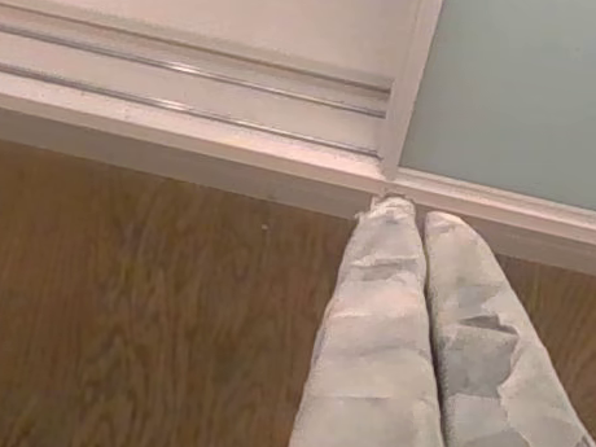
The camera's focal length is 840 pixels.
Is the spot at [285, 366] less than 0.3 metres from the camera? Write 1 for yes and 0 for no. 0
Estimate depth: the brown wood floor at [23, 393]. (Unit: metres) Its depth is about 0.674 metres.
